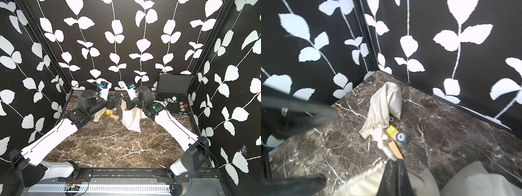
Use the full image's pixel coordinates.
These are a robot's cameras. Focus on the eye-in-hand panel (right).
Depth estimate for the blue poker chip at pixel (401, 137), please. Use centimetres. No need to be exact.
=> 38 centimetres
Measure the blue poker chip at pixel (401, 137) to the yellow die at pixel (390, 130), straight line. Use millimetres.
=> 77 millimetres
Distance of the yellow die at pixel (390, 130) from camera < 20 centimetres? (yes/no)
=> no
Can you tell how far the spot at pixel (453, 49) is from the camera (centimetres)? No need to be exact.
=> 40 centimetres
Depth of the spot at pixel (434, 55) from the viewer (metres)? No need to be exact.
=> 0.47 metres
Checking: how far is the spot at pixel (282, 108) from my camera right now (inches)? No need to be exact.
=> 4 inches
